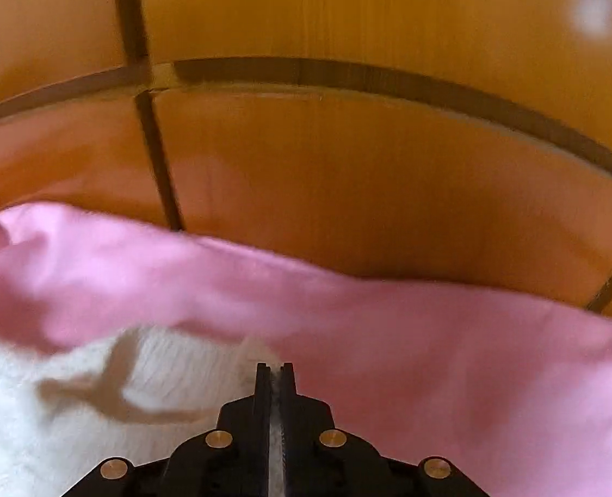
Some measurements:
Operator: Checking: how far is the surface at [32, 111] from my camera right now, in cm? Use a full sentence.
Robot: Relative to the camera, the surface at [32, 111] sits at a depth of 21 centimeters.
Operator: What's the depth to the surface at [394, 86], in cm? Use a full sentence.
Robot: From where the picture was taken, the surface at [394, 86] is about 16 centimeters away.
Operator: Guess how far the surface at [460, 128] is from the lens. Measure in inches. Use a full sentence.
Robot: The distance between the lens and the surface at [460, 128] is 7 inches.
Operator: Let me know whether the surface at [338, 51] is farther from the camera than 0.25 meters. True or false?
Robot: false
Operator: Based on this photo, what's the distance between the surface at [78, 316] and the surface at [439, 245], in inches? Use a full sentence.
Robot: The vector from the surface at [78, 316] to the surface at [439, 245] has a length of 10 inches.
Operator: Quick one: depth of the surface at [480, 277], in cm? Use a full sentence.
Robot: The range from the camera to the surface at [480, 277] is 23 centimeters.
